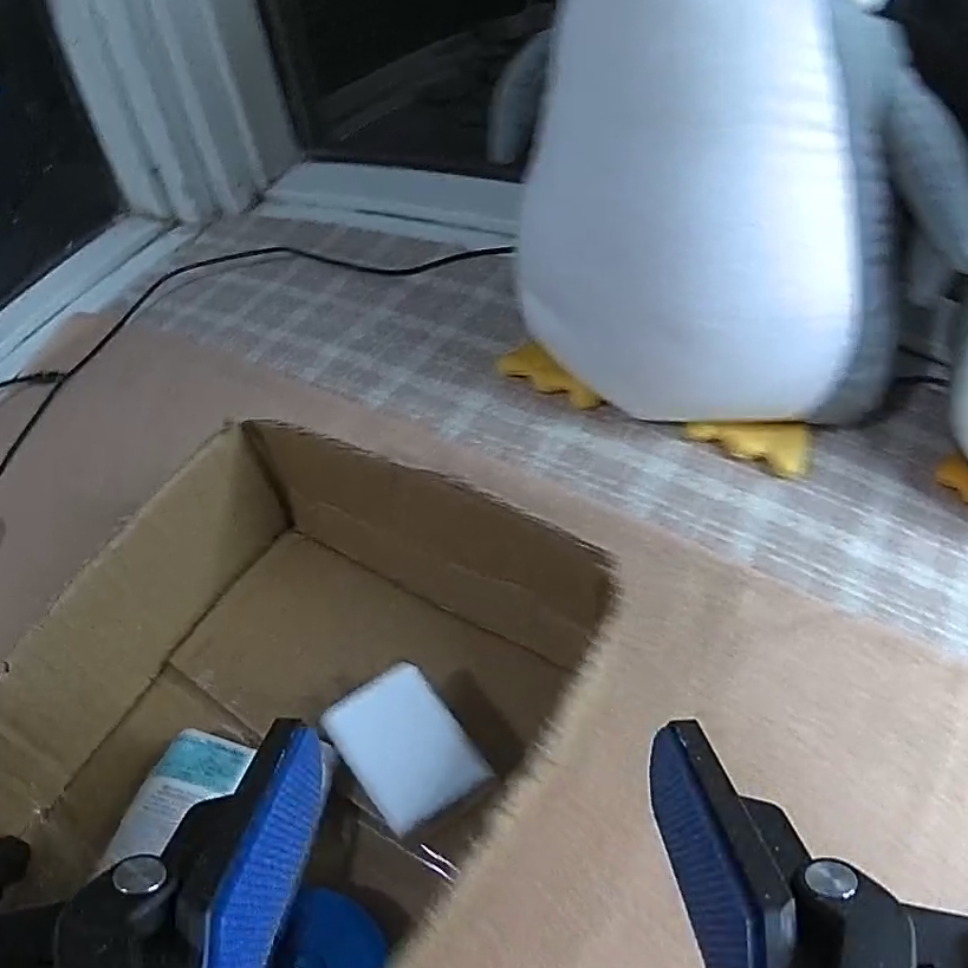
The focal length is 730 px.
Estimate the distance between the camera and the charger plug at x=409, y=741. Answer in a sentence.

From the viewpoint of this photo, the charger plug at x=409, y=741 is 8.3 in away.

Compared to 1.9 in, is the charger plug at x=409, y=741 wider? (yes/no)

No

How far is the blue disc at x=319, y=956 from me, looking through this camera? Answer in a sentence.

Measured from the camera, the blue disc at x=319, y=956 is 7.3 in away.

